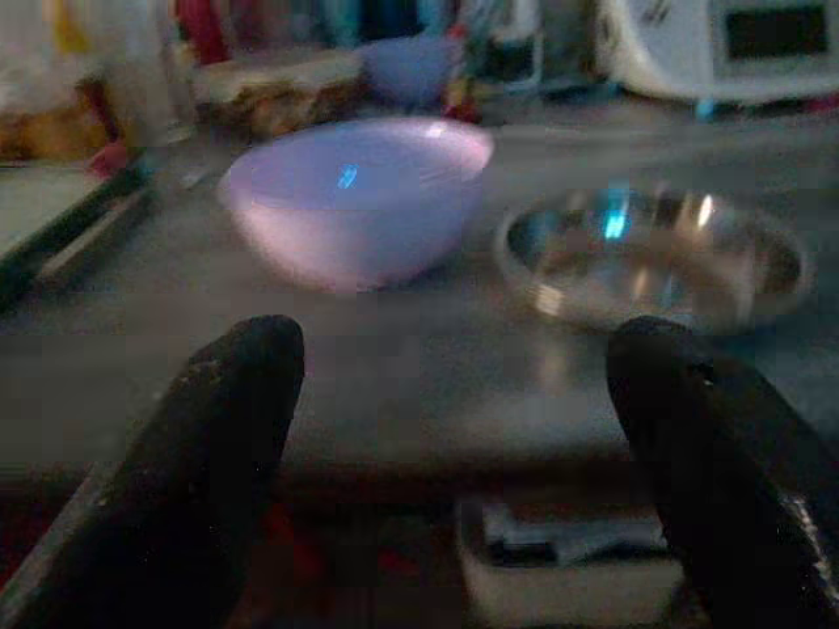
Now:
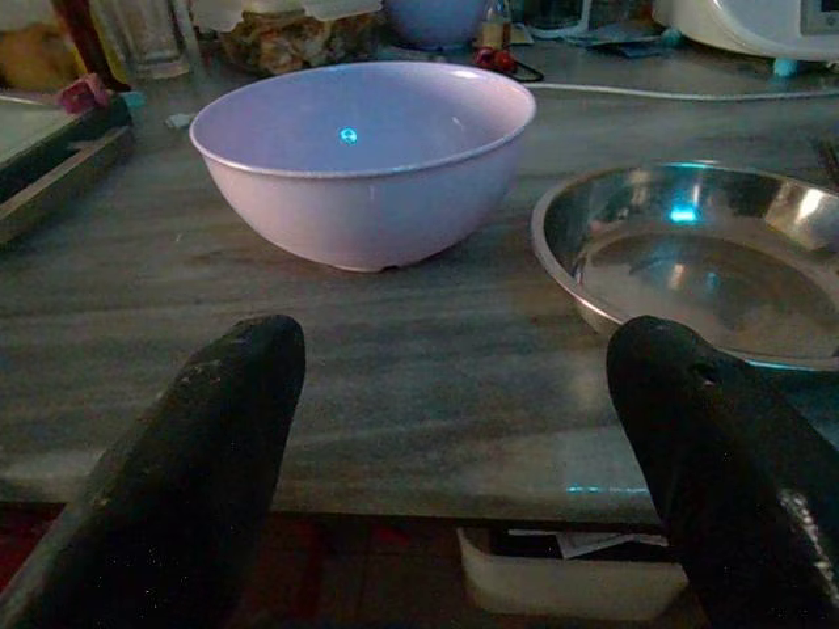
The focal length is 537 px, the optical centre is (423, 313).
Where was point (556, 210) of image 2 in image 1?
[514, 231]
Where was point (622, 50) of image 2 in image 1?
[570, 98]
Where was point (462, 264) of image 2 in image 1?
[442, 279]
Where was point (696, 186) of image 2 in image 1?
[624, 207]
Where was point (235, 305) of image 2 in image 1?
hidden
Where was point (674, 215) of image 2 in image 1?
[608, 231]
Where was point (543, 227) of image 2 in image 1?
[503, 245]
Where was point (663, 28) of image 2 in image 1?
[604, 78]
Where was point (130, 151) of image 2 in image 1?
[150, 207]
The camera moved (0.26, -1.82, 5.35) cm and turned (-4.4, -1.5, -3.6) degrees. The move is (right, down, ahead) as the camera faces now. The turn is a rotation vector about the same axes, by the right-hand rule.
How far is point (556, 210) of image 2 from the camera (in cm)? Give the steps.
Same point in image 1: (514, 231)
Lens distortion: small
Corrected for the turn = (514, 231) rotated by (4.4, 1.5, 3.6) degrees = (536, 194)
Parallax in x = 536 − 556 = -20 px
Pixels from centre = 536 − 423 = 113 px
Depth = (focal length × move right − pixels from centre × move ahead) / parallax = (537 × 0.26 − 113 × 5.35) / (-20) = (139.62 − 604.55) / (-20) = -464.93 / (-20) = 23.2 cm
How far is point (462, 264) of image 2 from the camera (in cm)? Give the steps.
Same point in image 1: (442, 279)
Lens distortion: small
Corrected for the turn = (442, 279) rotated by (4.4, 1.5, 3.6) degrees = (460, 239)
Parallax in y = 239 − 264 = -25 px
Pixels from centre = 239 − 313 = -74 px
Depth = (focal length × move down − pixels from centre × move ahead) / parallax = (537 × (-1.82) − (-74) × 5.35) / (-25) = (-977.34 − (-395.9)) / (-25) = -581.44 / (-25) = 23.3 cm
